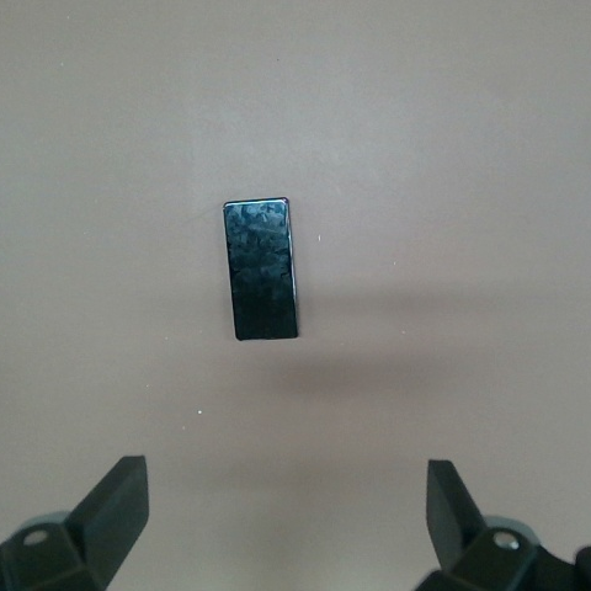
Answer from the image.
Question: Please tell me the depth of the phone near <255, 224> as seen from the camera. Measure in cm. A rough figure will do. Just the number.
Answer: 53

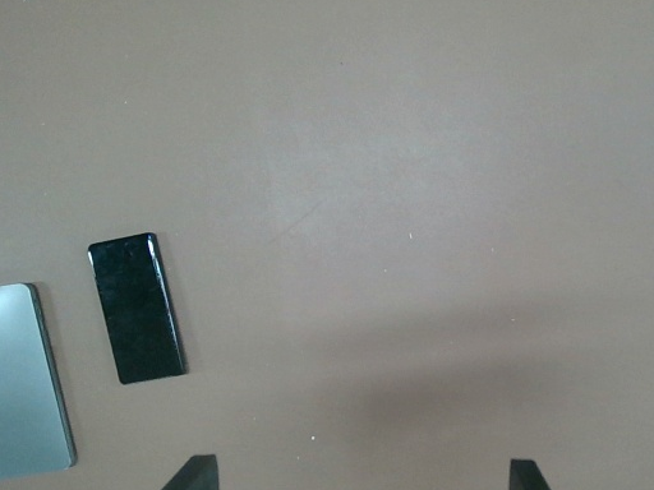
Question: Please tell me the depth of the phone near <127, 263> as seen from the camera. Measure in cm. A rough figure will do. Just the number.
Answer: 53

